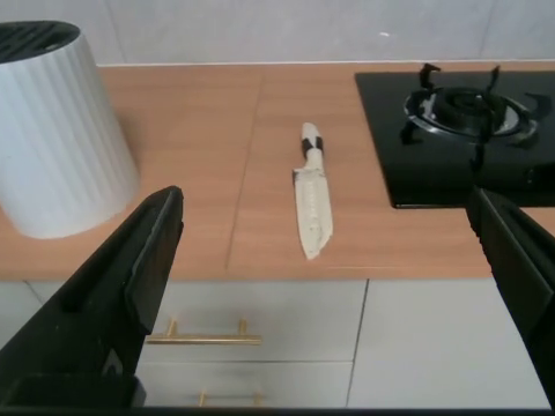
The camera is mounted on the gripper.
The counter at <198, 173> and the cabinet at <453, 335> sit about 0.429 m from each other.
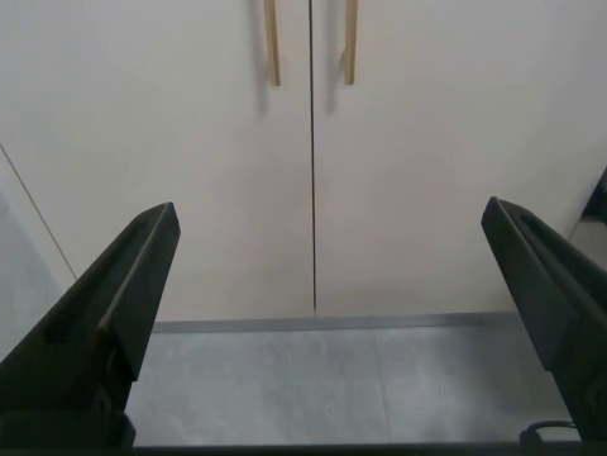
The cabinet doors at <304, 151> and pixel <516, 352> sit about 0.645 m from each other.
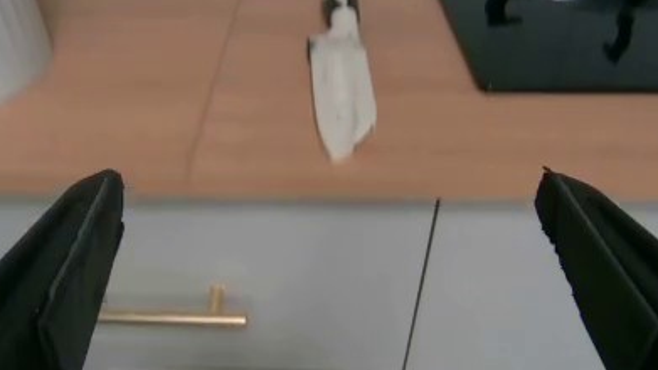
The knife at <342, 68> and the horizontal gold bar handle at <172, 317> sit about 0.223 m from each other.
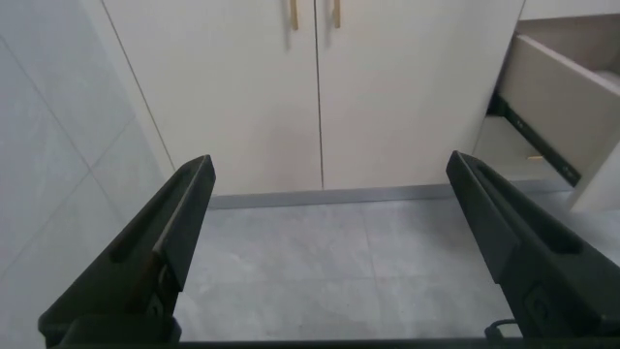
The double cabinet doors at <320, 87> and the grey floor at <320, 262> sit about 0.467 m from each other.
